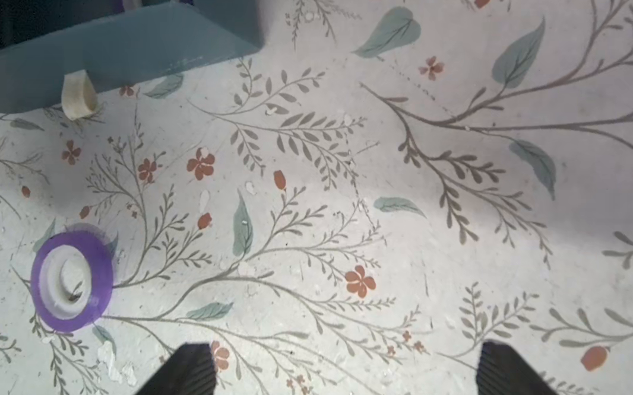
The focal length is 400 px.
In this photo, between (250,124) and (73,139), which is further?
(73,139)

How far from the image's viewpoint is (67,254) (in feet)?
0.850

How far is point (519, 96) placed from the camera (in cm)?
17.2

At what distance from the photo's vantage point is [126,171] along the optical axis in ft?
0.810

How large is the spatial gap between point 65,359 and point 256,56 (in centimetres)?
20.5

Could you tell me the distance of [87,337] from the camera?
25.9 centimetres

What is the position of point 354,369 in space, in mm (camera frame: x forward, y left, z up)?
(204, -20, -76)

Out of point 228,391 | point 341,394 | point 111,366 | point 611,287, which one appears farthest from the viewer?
point 111,366

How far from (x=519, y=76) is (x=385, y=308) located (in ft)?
0.392

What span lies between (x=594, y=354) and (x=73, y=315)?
27.4cm

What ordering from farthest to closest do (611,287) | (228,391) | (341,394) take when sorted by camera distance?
(228,391) → (341,394) → (611,287)

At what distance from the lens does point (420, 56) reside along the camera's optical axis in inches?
7.30

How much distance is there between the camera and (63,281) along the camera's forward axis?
0.263 m

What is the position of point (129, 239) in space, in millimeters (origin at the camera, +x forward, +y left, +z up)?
(247, 108, -21)

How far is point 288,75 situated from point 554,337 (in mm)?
170

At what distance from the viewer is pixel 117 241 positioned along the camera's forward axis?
9.85 inches

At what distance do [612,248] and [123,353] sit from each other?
0.258m

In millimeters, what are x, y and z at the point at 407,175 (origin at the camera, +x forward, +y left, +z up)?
(191, -45, 11)

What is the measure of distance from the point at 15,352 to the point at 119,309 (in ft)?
0.279

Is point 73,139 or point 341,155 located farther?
point 73,139

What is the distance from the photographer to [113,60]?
200mm

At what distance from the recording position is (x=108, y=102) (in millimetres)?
250

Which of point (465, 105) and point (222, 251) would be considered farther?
point (222, 251)
